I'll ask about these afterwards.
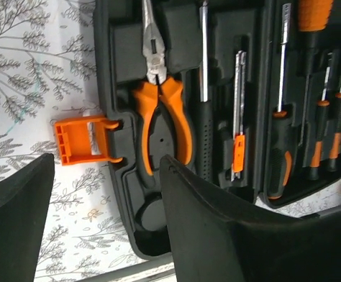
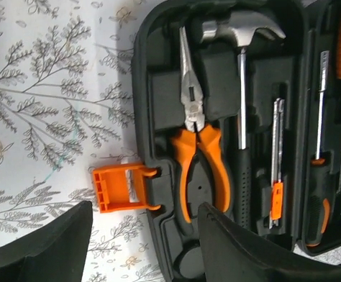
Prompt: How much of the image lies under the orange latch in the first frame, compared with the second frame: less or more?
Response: more

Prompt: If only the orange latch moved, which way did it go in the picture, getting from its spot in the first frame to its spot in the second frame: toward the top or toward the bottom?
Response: toward the bottom

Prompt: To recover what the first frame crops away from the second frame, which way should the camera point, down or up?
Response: up

